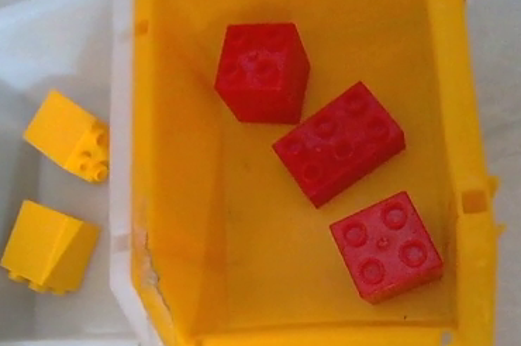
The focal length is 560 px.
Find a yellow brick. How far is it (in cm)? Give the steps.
Location: (62, 128)
Opposite edges: (58, 164), (91, 115)
Span in pixels = √((91 − 58)² + (164 − 115)²) = 59 px
Physical span ≈ 3.1 cm
Distance from the camera = focal length × physical span ÷ span in pixels = 560 × 3.1 ÷ 59 = 29.4 cm
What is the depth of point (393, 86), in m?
0.26
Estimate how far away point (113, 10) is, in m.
0.24
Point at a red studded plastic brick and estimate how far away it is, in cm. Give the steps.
Location: (352, 135)
Opposite edges: (293, 176), (386, 112)
Span in pixels = √((386 − 293)² + (176 − 112)²) = 113 px
Physical span ≈ 4.7 cm
Distance from the camera = focal length × physical span ÷ span in pixels = 560 × 4.7 ÷ 113 = 23.3 cm
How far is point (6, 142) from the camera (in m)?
0.32
